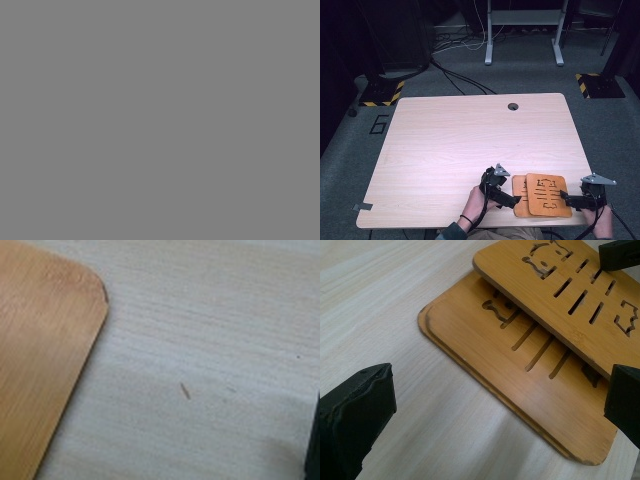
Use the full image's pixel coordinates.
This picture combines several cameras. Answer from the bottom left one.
Prompt: what is distance of pixel (136, 383) to the camera
a. 11.2 centimetres
b. 50.2 centimetres
c. 23.7 centimetres
Response: a.

Prompt: How far is it from pixel (220, 442) over to pixel (16, 450)?
a. 22.1 centimetres
b. 2.4 centimetres
c. 10.5 centimetres
d. 5.0 centimetres
Response: d.

Prompt: What's the depth to pixel (4, 401)?
a. 6.2 centimetres
b. 4.3 centimetres
c. 9.0 centimetres
d. 13.0 centimetres
Response: c.

